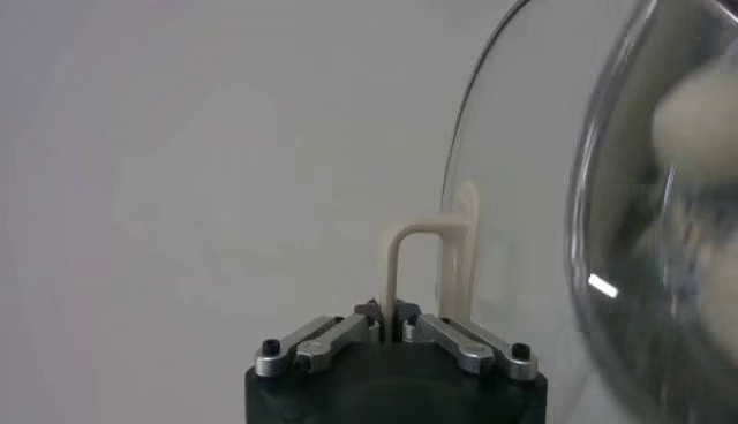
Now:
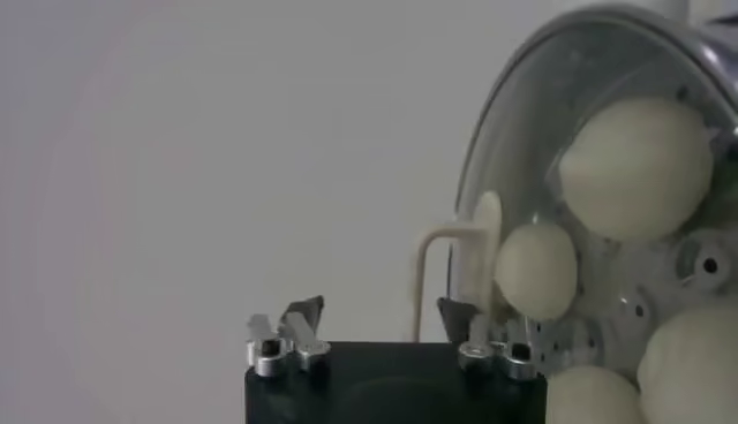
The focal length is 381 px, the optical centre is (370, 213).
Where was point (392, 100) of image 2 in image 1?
out of view
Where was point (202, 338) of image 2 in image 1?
[275, 214]
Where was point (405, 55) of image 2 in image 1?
out of view
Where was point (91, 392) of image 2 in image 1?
[170, 249]
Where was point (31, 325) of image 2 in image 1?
[120, 177]
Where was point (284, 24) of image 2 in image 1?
out of view
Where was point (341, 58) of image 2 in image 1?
out of view
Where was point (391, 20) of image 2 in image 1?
out of view
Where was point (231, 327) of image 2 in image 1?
[305, 207]
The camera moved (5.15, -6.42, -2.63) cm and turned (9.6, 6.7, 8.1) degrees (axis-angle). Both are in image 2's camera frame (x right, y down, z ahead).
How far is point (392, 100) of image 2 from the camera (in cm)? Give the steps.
Match in image 1: out of view, so can't triangulate
Depth by eye ≈ 47.7 cm
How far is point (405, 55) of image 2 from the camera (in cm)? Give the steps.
Match in image 1: out of view, so can't triangulate
Depth by eye ≈ 46.7 cm
